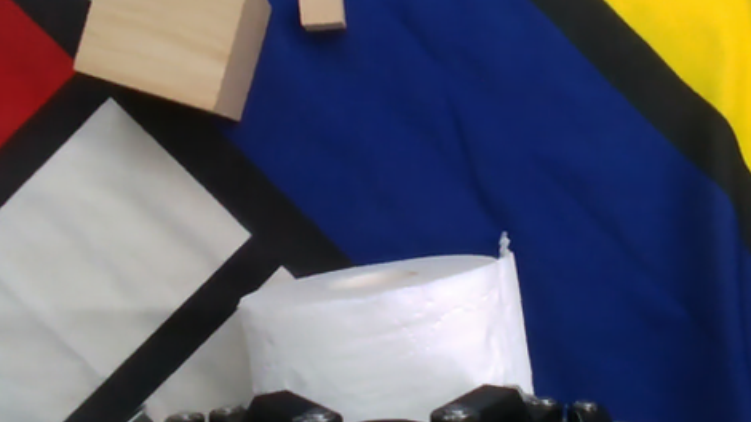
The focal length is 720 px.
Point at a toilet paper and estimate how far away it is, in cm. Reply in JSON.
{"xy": [379, 338], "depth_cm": 25.7}
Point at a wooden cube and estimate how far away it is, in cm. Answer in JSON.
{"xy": [179, 11], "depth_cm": 30.4}
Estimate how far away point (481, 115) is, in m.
0.366
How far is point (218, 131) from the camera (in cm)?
36.1
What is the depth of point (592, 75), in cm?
36.7
